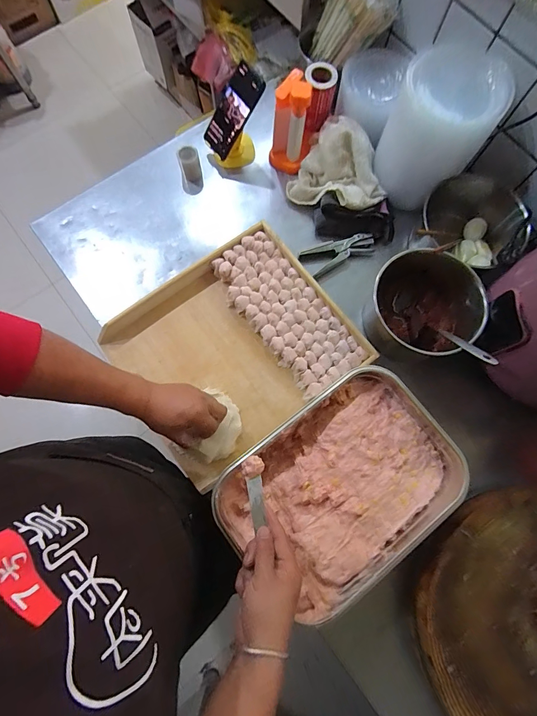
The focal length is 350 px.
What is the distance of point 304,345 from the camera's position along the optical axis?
2.068 feet

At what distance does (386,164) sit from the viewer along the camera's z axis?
0.682 meters

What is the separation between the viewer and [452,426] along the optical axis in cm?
68.0

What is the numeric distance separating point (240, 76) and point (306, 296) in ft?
1.457

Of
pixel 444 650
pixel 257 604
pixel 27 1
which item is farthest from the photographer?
pixel 27 1

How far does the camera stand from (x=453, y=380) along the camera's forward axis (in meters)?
0.657

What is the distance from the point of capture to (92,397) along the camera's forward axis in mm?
455

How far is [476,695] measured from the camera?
1.553 ft

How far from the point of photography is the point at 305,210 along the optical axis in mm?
735

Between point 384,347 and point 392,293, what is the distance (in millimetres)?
106

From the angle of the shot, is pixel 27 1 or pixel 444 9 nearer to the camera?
pixel 444 9

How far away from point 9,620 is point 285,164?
81.8 centimetres

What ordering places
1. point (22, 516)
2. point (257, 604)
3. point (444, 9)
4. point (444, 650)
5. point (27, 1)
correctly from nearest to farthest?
point (22, 516) → point (257, 604) → point (444, 650) → point (444, 9) → point (27, 1)

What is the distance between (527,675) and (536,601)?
9.4 centimetres

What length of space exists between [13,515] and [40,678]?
4.00 inches

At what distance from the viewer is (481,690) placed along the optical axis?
47.4 cm

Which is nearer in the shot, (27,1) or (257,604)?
(257,604)

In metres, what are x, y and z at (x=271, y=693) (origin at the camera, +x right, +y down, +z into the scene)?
(0.003, 0.334, 0.345)

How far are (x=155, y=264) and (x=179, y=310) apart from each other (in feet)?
0.419

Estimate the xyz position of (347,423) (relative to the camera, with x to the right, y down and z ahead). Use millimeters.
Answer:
(128, 106, 559)

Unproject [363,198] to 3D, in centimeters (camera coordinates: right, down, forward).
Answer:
(19.4, -32.4, 70.4)

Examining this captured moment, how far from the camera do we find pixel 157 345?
2.104 ft

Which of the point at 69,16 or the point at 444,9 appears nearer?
the point at 444,9
